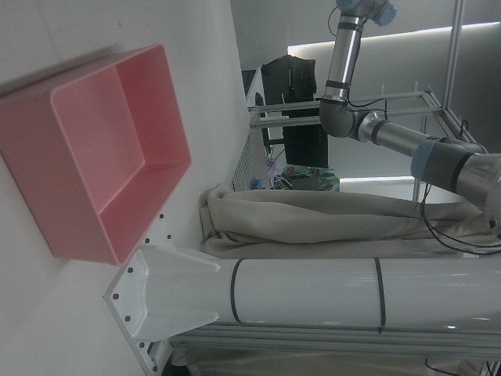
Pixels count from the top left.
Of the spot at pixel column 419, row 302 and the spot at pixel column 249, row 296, the spot at pixel column 419, row 302 is higher.
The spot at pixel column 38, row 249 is 0.0 inches above the work surface.
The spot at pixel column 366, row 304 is 16.9 inches above the work surface.
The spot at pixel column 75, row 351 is 0.0 inches above the work surface.
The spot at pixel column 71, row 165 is 3.6 inches above the work surface.
